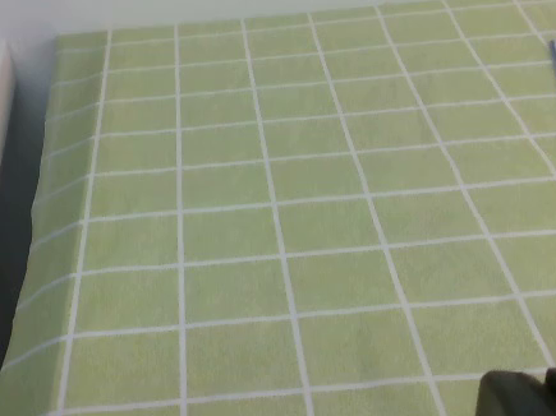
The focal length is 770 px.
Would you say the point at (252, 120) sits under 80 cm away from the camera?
Yes.

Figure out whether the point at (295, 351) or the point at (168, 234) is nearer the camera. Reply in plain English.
That would be the point at (295, 351).

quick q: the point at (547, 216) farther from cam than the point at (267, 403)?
Yes.

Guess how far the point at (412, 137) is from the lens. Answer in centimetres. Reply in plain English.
Roughly 46.7 cm from the viewpoint.

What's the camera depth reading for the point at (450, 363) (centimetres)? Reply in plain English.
Approximately 33.0 cm.

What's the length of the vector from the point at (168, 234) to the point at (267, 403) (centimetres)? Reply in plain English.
That's roughly 12.3 cm.

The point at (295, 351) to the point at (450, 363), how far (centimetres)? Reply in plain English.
The distance is about 6.5 cm.

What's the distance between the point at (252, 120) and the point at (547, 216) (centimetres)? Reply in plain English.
Roughly 18.4 cm in a straight line.

